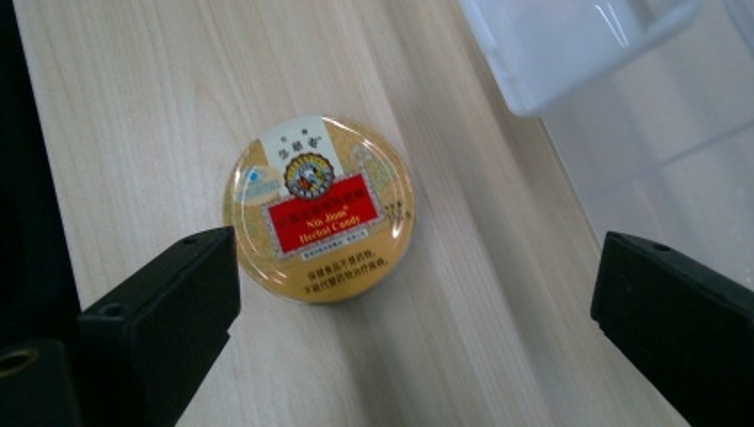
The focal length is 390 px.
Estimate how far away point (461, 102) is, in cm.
17.4
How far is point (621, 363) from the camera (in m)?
0.155
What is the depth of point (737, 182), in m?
0.172
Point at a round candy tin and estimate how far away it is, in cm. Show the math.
Pixel: (317, 207)
Edge pixels: (224, 209), (413, 209)
Span in pixels = 413 - 224 = 189 px
Physical span ≈ 6.8 cm
Depth = focal length × physical span / span in pixels = 390 × 6.8 / 189 = 14.0 cm
